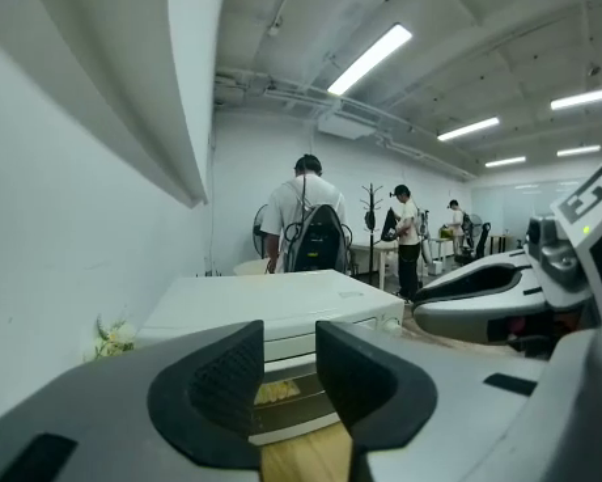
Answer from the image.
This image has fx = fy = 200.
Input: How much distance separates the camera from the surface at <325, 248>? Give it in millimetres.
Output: 981 millimetres
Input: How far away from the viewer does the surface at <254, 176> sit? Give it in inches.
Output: 116.6 inches
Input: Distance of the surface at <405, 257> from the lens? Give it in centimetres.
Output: 272.2 centimetres
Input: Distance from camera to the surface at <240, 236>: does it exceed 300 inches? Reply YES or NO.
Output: NO
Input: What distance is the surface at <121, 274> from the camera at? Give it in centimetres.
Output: 42.3 centimetres
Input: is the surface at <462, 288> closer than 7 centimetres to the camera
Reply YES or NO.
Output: NO
